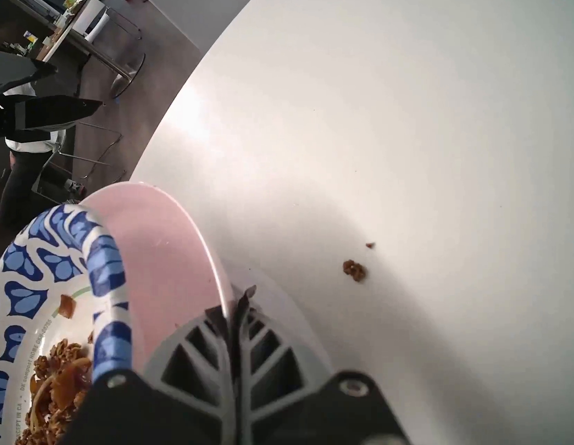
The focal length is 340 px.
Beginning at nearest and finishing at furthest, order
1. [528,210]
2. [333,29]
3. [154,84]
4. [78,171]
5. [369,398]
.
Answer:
[369,398] → [528,210] → [333,29] → [154,84] → [78,171]

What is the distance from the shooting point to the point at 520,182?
5.85 inches

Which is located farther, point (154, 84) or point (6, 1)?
point (6, 1)

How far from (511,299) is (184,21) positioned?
0.829 m

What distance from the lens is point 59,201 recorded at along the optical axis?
224.6 cm

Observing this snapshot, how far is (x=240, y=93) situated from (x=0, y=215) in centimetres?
238.7

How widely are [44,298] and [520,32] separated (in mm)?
313

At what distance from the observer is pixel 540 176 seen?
14.5 centimetres

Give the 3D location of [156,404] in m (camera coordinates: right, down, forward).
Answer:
(-0.027, 0.039, 0.066)

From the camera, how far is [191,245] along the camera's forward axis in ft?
0.482

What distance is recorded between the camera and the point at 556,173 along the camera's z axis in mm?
141

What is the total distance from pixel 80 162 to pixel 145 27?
6.287ft

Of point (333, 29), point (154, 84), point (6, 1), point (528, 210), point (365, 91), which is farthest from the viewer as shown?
point (6, 1)

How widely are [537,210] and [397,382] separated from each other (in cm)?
9.3

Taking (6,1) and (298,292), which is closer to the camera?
(298,292)

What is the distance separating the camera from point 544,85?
0.156m

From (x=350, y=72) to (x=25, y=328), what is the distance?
0.892 ft

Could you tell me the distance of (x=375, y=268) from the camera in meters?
0.171

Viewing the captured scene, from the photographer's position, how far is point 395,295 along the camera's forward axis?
0.526ft

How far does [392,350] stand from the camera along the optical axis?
15.1 cm

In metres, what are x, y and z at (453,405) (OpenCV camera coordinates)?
(0.067, 0.071, 0.129)

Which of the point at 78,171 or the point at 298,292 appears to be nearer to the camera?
the point at 298,292

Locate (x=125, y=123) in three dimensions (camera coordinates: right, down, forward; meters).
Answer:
(-1.343, -0.848, 2.658)
